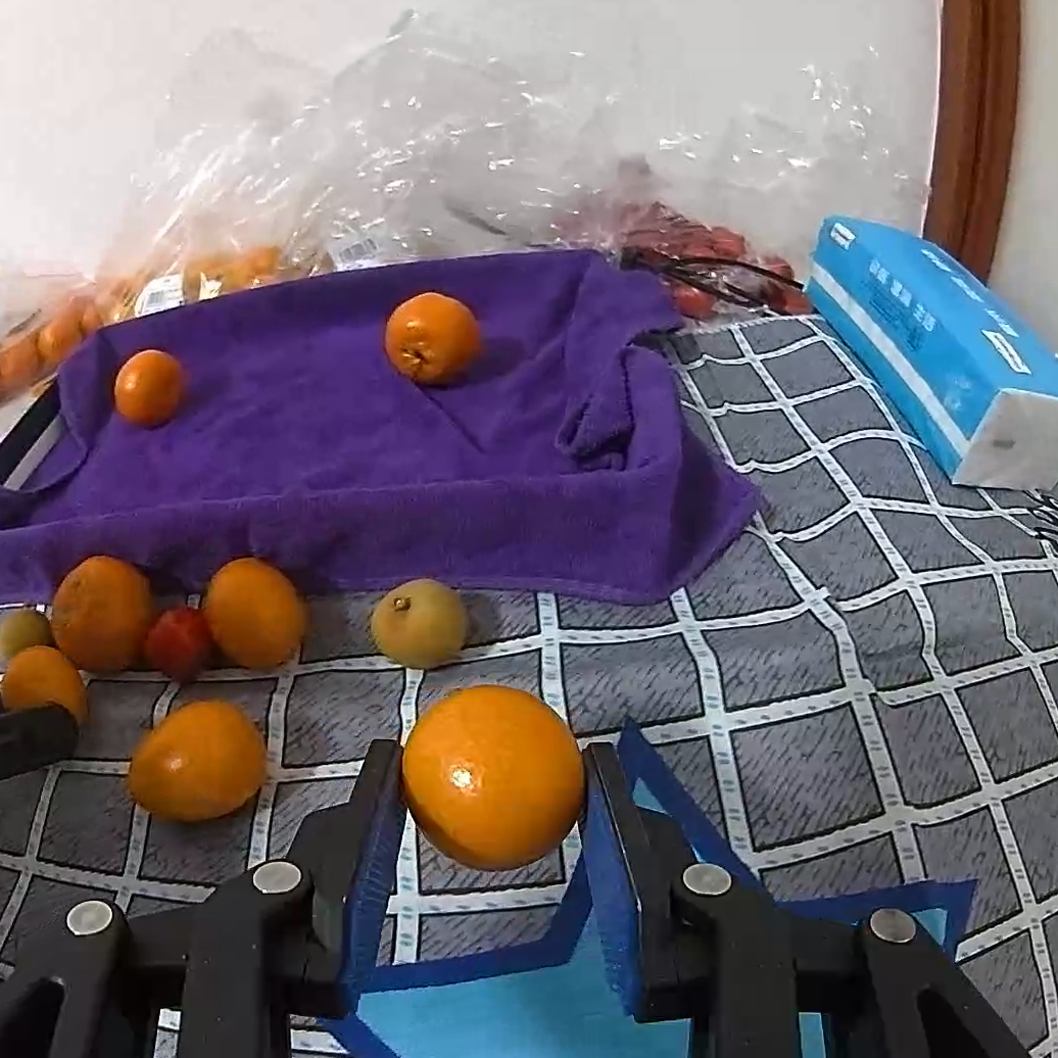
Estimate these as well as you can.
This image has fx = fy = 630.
Prompt: to bring the larger orange at pixel (488, 764) to the blue tissue pack at pixel (981, 391), closer to camera or farther from camera?
Response: Farther

Prompt: Is the width of the larger orange at pixel (488, 764) too great for fingers that open to 18 millimetres? Return a boolean.
Response: True

Prompt: To reach the larger orange at pixel (488, 764), which is stationary, would the purple towel at pixel (391, 497) move closer to the camera or farther from the camera?
Response: Closer

